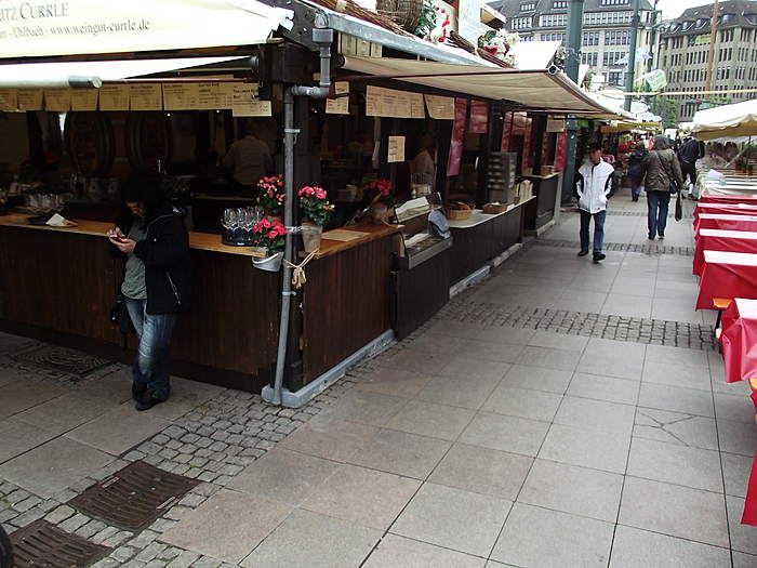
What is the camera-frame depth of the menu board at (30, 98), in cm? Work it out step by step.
Edges: (17, 100), (43, 100)
Actual span across the view ~ 23.4 cm
Span in the image = 43 - 17 = 26 px
Focal length ~ 620 px
Distance = focal length * actual span / span in the image = 620 * 23.4 / 26 = 558.0 cm
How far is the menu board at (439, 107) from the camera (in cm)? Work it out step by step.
Edges: (425, 106), (455, 106)
Actual span across the view ~ 33.8 cm
Span in the image = 455 - 425 = 30 px
Distance = focal length * actual span / span in the image = 620 * 33.8 / 30 = 698.5 cm
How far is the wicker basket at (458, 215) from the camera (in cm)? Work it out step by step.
Edges: (447, 215), (472, 214)
Actual span across the view ~ 32.8 cm
Span in the image = sqrt((472 - 447)**2 + (215 - 214)**2) = 25 px
Distance = focal length * actual span / span in the image = 620 * 32.8 / 25 = 813.4 cm
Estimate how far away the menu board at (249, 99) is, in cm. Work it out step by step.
Edges: (231, 101), (270, 101)
Actual span across the view ~ 27.6 cm
Span in the image = 270 - 231 = 39 px
Distance = focal length * actual span / span in the image = 620 * 27.6 / 39 = 438.8 cm
